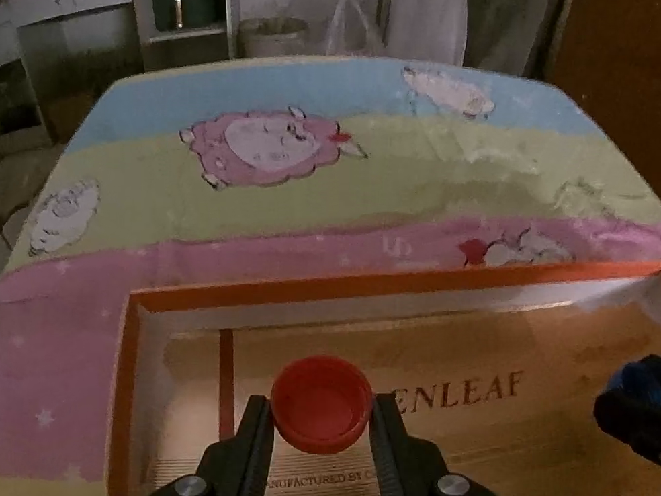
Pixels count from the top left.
The breadth of the red cap is about 1.1 inches.
